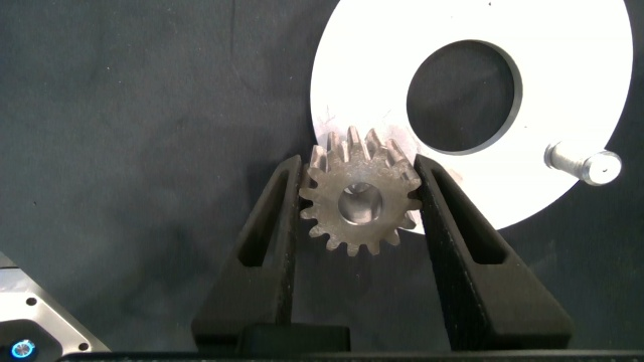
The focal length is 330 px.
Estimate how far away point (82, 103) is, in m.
0.17
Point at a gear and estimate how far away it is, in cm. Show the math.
Location: (365, 177)
Endpoints: (310, 177), (419, 209)
Apparent size = √((419 - 310)² + (209 - 177)²) = 114 px
Real size ≈ 3.8 cm
Depth = focal length × real size / apparent size = 330 × 3.8 / 114 = 11.0 cm
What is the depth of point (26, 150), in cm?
17.8
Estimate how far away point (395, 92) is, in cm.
14.4
